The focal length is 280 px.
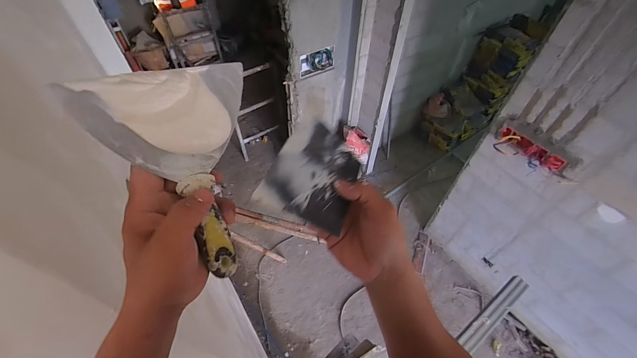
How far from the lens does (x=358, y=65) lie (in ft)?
8.958

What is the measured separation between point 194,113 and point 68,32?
4.393 ft

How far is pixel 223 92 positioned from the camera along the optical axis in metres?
0.267

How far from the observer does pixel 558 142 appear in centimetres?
169.3

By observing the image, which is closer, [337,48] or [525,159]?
[525,159]

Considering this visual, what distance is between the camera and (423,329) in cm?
32.3

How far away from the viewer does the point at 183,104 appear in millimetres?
239

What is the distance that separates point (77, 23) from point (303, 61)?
1.488 metres

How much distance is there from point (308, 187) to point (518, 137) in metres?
2.004

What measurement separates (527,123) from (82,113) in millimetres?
2147

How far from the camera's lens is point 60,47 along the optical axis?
3.470 ft

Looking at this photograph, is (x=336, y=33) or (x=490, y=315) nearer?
(x=490, y=315)

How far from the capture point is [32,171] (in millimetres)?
307

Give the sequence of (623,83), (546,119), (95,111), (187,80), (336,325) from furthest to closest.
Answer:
(336,325) → (546,119) → (623,83) → (187,80) → (95,111)

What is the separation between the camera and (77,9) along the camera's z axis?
1.333 meters

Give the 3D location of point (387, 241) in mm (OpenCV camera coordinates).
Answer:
(74, 66, 302)

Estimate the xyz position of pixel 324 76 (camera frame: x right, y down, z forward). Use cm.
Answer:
(5.1, -92.3, 254.6)

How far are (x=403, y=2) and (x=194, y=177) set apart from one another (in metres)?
2.372

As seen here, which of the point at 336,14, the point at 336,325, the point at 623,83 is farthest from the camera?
the point at 336,325

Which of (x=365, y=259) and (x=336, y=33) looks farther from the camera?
(x=336, y=33)

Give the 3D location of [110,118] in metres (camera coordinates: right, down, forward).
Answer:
(-0.160, -0.047, 0.217)

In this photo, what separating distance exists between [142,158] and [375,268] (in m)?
0.249

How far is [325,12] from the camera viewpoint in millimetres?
2162
